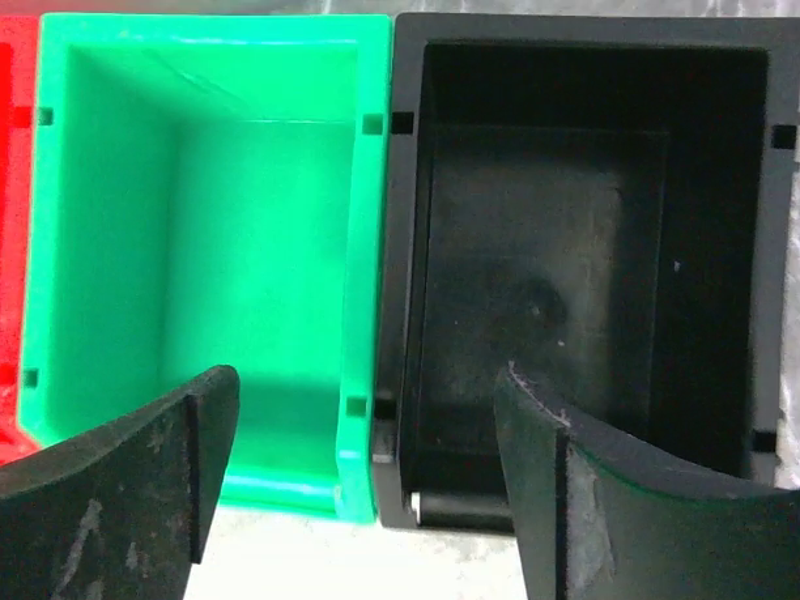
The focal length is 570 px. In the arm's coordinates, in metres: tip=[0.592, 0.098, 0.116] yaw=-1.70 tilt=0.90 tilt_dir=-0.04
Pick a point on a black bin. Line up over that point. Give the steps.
Black bin: pixel (594, 140)
Where the gripper would land: (379, 373)
Gap right in the picture ≈ 0.083 m
Gap up in the picture ≈ 0.094 m
Picture right, in the arm's axes = (cos(yaw), sin(yaw)) = (cos(-1.70), sin(-1.70)) = (-0.129, -0.992)
Picture up, in the arm's axes = (-sin(yaw), cos(yaw)) = (0.992, -0.129)
Move = gap right · picture right + gap up · picture up = 0.083 · (-0.129, -0.992) + 0.094 · (0.992, -0.129) = (0.083, -0.094) m
Target = tip + move = (0.592, 0.098) + (0.083, -0.094) = (0.675, 0.004) m
Length of the move = √(0.083² + (-0.094)²) = 0.125 m
Lined up to begin with (within 0.02 m)? 0.125 ≥ 0.02, so no
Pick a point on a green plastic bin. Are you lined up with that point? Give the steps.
Green plastic bin: pixel (212, 116)
Where the gripper would land: (379, 373)
Gap right in the picture ≈ -0.086 m
Gap up in the picture ≈ 0.109 m
Picture right, in the arm's axes = (cos(yaw), sin(yaw)) = (cos(-1.70), sin(-1.70)) = (-0.129, -0.992)
Picture up, in the arm's axes = (-sin(yaw), cos(yaw)) = (0.992, -0.129)
Move = gap right · picture right + gap up · picture up = -0.086 · (-0.129, -0.992) + 0.109 · (0.992, -0.129) = (0.119, 0.071) m
Target = tip + move = (0.592, 0.098) + (0.119, 0.071) = (0.711, 0.169) m
Length of the move = √(0.119² + 0.071²) = 0.139 m
Lined up (within 0.02 m)? 0.139 ≥ 0.02, so no
